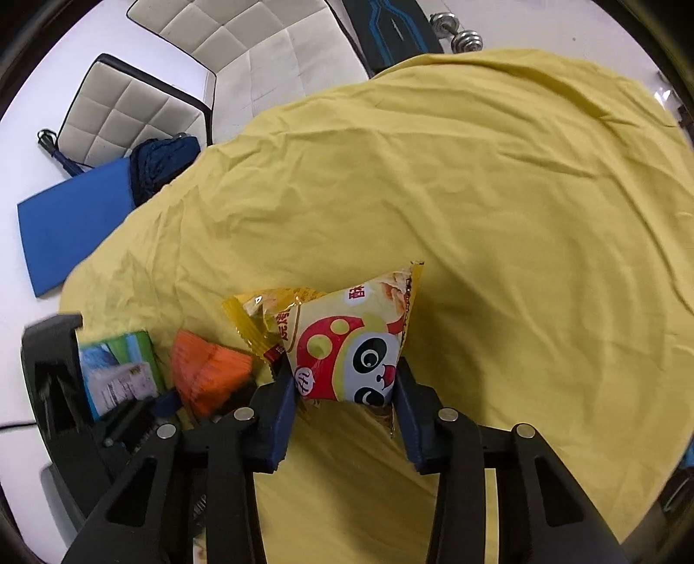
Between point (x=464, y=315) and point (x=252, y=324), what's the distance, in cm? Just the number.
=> 9.7
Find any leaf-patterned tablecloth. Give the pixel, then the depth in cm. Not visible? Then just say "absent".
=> absent
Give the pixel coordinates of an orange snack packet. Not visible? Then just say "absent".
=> (x=207, y=373)
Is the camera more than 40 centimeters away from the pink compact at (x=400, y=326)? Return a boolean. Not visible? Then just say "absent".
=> absent
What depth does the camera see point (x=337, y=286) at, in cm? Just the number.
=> 13.8
